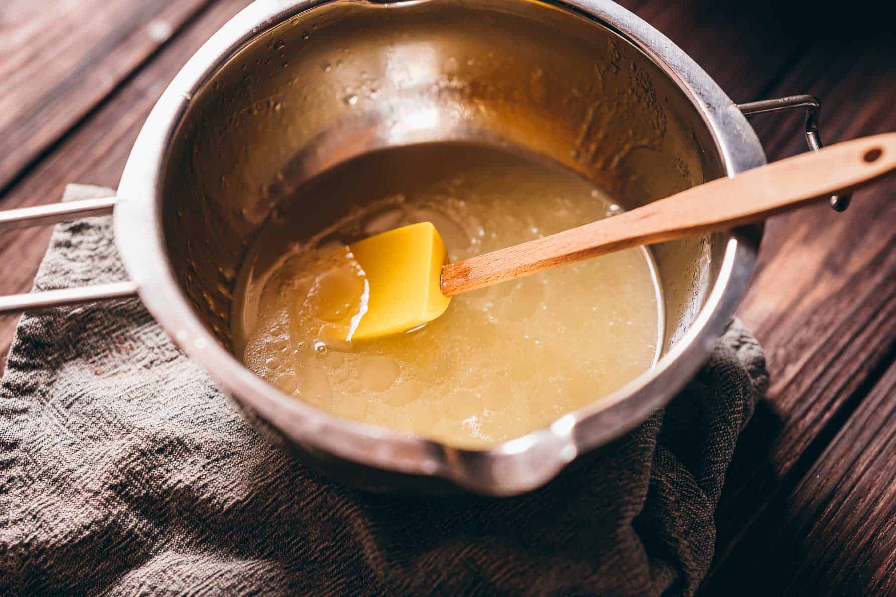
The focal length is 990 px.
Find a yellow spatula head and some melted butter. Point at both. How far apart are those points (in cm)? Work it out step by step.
Yellow spatula head: at (401, 279), depth ≈ 27.3 cm
Melted butter: at (480, 330), depth ≈ 27.3 cm
Gap across the image ≈ 2.6 cm
Depth gap = 27.3 - 27.3 = 0.0 cm
Total distance = √(gap across the image² + depth gap²) = √(2.6² + 0.0²) = 2.6 cm
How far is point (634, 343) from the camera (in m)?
0.272
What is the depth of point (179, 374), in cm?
27.4
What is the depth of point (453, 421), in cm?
25.7
